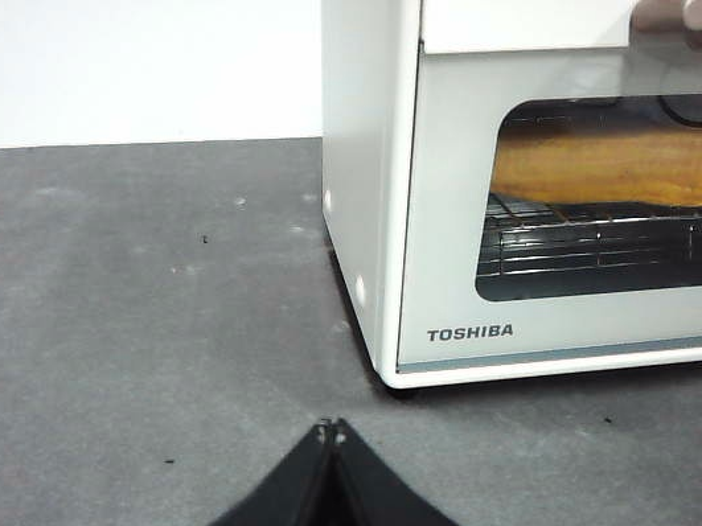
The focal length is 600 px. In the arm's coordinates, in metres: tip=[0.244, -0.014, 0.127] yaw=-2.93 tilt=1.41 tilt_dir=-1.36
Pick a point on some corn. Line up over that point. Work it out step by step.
Corn: at (620, 165)
Spot straight below the gripper: below the picture
Offset right in the picture ≈ 0.122 m
Offset up in the picture ≈ 0.163 m
Picture right, in the arm's axes = (cos(yaw), sin(yaw)) = (cos(-2.93), sin(-2.93)) = (-0.978, -0.210)
Picture up, in the arm's axes = (-sin(yaw), cos(yaw)) = (0.210, -0.978)
Move = offset right * picture right + offset up * picture up = 0.122 * (-0.978, -0.210) + 0.163 * (0.210, -0.978) = (-0.085, -0.185) m
New position = tip + move = (0.244, -0.014) + (-0.085, -0.185) = (0.159, -0.199) m
Length of the move = sqrt((-0.085)^2 + (-0.185)^2) = 0.204 m
Lined up before the move (within 0.02 m)? 0.204 >= 0.02, so no
